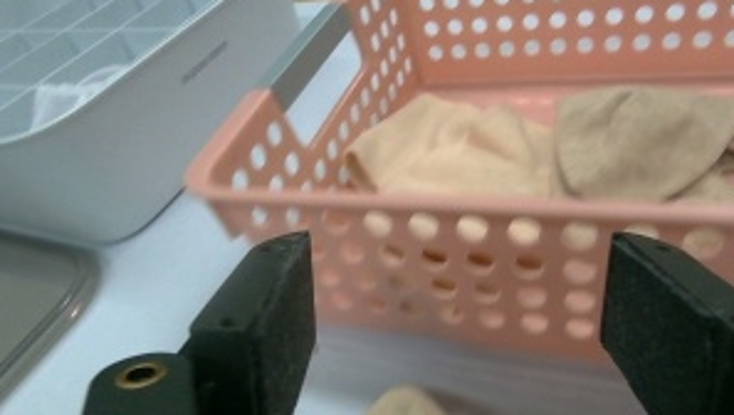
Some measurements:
Q1. Compared with the point at <413, 250>, is the point at <722, 366> farther from the camera? Yes or no?
A1. No

Q2. camera to the point at <557, 213> longer than camera to the point at <174, 230>? Yes or no?
A2. No

Q3. depth of the point at <349, 48>
In mm, please.
A3. About 434mm

